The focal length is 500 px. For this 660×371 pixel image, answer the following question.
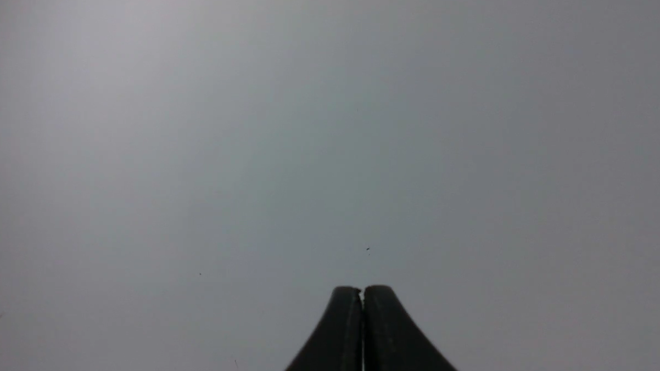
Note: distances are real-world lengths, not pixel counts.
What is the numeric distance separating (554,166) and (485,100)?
0.305 ft

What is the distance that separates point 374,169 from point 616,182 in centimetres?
23.3

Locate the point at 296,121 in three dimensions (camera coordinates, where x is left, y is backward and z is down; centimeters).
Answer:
(3.5, -52.8, -6.8)

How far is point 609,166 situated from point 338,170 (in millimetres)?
264

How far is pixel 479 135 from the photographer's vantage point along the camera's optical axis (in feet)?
1.62

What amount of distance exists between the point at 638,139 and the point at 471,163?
15.6 cm

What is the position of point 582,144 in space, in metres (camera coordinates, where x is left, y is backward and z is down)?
(-0.245, -0.478, -0.040)

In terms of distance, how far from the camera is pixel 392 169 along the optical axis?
511 millimetres

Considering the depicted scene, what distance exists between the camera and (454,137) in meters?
0.50

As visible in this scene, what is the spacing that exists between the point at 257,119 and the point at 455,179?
216 millimetres

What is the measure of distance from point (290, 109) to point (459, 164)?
18.4 centimetres

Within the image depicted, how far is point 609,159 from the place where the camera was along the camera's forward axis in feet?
1.56

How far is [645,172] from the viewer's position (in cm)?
46.9

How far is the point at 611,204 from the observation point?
0.47 m

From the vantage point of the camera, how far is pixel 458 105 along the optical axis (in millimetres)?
498

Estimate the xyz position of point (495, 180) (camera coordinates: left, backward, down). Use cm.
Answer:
(-16.5, -49.3, -0.5)

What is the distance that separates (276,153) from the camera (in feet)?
1.75

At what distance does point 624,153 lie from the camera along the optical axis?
0.47 metres
